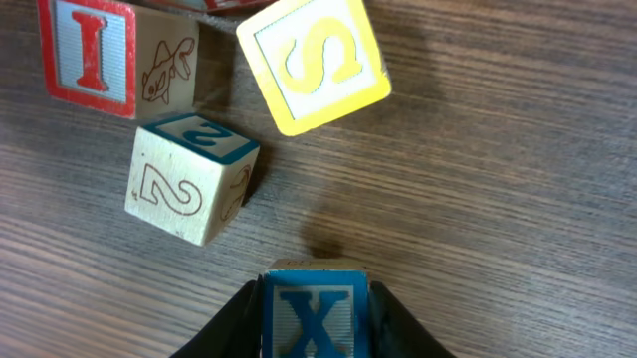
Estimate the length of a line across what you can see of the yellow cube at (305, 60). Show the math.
Physical size ≈ 3.0 cm
Edges: (257, 81), (373, 31)
Apparent size = √((373 − 257)² + (81 − 31)²) = 126 px
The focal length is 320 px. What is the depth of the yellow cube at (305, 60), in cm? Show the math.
Depth = focal length × physical size / apparent size = 320 × 3.0 / 126 = 7.6 cm
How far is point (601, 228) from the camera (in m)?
0.103
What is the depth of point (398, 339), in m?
0.062
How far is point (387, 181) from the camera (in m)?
0.113
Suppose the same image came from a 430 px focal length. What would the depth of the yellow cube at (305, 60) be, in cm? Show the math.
Depth = focal length × physical size / apparent size = 430 × 3.0 / 126 = 10.2 cm
